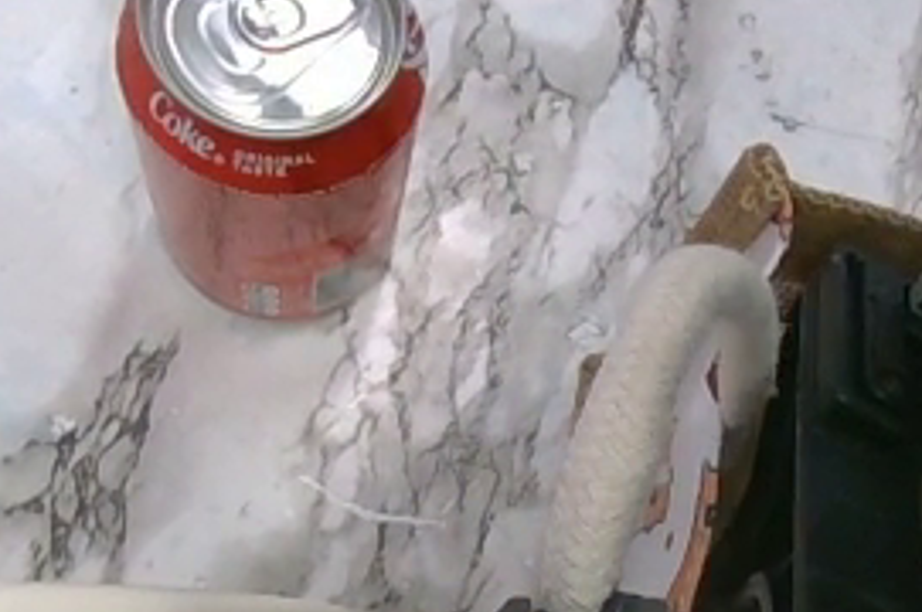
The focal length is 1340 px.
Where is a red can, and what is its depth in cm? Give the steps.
Pixel: (270, 39)
Endpoints: (130, 110), (420, 110)
Span in pixels = 420 - 130 = 290 px
Physical span ~ 5.9 cm
Depth = focal length * physical span / span in pixels = 1340 * 5.9 / 290 = 27.3 cm
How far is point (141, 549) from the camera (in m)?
0.354
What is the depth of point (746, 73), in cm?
42.8
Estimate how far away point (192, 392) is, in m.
0.365
